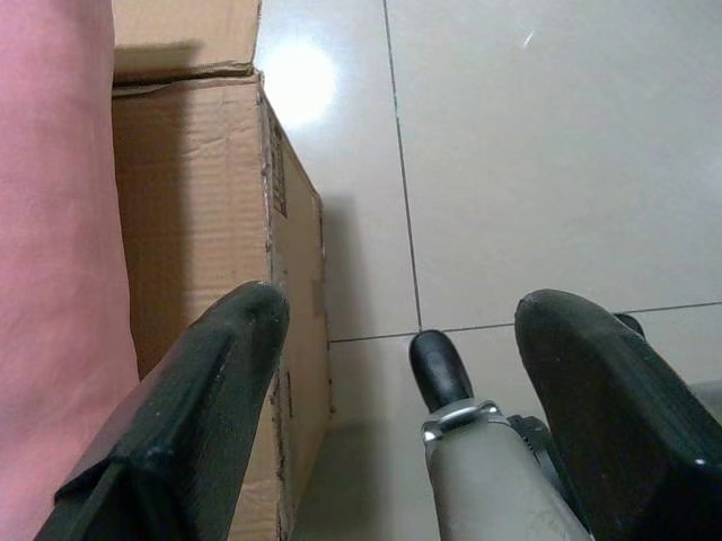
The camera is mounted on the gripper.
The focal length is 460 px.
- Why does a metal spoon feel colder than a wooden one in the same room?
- Metal conducts heat away from your hand faster than wood does.
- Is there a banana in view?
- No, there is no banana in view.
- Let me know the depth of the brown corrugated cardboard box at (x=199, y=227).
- about 0.304 m
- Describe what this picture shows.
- Two black gripper fingers reach over a brown cardboard box with something pink beside it, above a pale tiled floor.
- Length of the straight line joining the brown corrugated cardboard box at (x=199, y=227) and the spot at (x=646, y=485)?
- about 0.290 m
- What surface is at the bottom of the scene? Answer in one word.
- Floor
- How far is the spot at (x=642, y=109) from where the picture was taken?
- about 0.666 m
